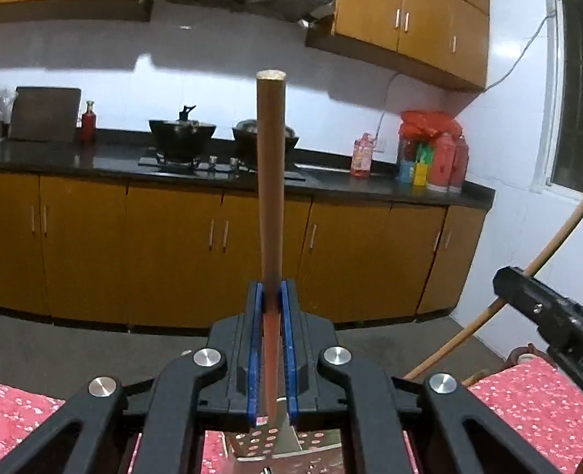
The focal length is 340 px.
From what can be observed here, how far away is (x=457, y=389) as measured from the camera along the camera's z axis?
68 millimetres

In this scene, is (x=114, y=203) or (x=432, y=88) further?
(x=432, y=88)

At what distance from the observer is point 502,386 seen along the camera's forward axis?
0.546 m

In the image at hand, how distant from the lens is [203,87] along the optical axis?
164.6 centimetres

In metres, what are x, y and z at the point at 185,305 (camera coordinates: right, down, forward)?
(-0.464, 0.310, 1.433)

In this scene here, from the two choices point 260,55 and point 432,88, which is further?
point 432,88

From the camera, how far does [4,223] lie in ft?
3.412

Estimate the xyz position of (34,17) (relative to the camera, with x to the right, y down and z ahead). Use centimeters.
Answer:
(-135.7, -113.1, 112.6)

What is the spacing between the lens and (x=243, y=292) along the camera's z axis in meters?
1.495

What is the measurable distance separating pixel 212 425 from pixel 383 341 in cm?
183.7

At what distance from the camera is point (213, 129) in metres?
1.436

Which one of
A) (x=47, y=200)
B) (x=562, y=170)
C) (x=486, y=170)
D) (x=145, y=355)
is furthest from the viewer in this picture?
(x=486, y=170)

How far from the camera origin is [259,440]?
301mm

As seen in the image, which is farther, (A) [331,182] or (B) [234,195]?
(A) [331,182]

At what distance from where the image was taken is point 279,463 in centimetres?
24.3

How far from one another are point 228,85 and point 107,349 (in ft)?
4.782

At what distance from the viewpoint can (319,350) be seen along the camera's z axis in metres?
0.086

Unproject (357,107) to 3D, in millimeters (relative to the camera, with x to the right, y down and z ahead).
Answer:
(410, -784, 1953)

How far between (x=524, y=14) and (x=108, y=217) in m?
2.497

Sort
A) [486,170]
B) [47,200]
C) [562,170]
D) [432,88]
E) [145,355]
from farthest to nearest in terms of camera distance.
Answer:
1. [432,88]
2. [486,170]
3. [562,170]
4. [145,355]
5. [47,200]

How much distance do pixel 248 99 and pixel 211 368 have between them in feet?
6.079

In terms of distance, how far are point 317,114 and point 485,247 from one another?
1311mm

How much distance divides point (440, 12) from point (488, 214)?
1239 mm
